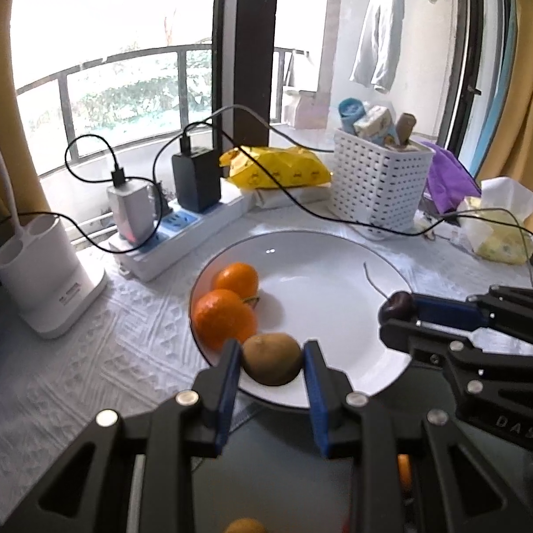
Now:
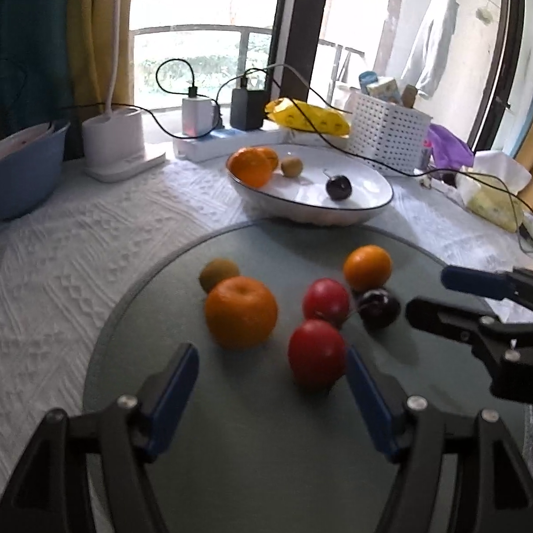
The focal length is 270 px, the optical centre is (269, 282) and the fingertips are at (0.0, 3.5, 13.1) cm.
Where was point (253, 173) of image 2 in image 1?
[231, 339]
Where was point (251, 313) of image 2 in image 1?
out of view
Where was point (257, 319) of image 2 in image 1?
out of view
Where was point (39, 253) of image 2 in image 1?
[15, 474]
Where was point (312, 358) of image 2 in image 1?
out of view
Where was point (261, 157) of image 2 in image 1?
[238, 307]
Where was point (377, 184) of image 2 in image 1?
[390, 278]
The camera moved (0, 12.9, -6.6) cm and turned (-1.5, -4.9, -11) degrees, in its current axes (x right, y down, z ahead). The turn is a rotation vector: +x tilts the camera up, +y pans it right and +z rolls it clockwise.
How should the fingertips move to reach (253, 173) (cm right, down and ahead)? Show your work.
In image 1: (231, 339)
Lens distortion: small
With the camera's turn undone = (231, 339) rotated by (1.5, 4.9, 11) degrees = (245, 325)
Parallax in y = 325 - 173 = 152 px
Pixels from centre = 325 - 282 = 43 px
Depth = (focal length × move down - pixels from centre × move ahead) / parallax = (270 × 12.9 - 43 × (-6.6)) / 152 = (3483 - (-283.8)) / 152 = 3766.8 / 152 = 24.8 cm
Right of the camera ≈ -1.6 cm
Down from the camera ≈ -10.5 cm
From the fingertips = (right, down, depth) - fingertips = (-1.6, -10.5, 24.8) - (0.0, 3.5, 13.1) = (-1.6, -14.0, 11.7) cm
Is that point where the fingertips would close? no
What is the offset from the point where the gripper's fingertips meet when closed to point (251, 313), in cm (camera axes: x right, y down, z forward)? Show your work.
In image 1: out of view, so can't triangulate
Estimated depth ≈ 12.9 cm
Right of the camera = (x - centre x) × depth / focal length = (251 - 269) × 12.9 / 270 = -0.9 cm
Down from the camera = (y - centre y) × depth / focal length = (313 - 282) × 12.9 / 270 = 1.5 cm
From the fingertips = (right, down, depth) - fingertips = (-0.9, 1.5, 12.9) - (0.0, 3.5, 13.1) = (-0.9, -2.0, -0.2) cm
Is that point where the fingertips would close? no
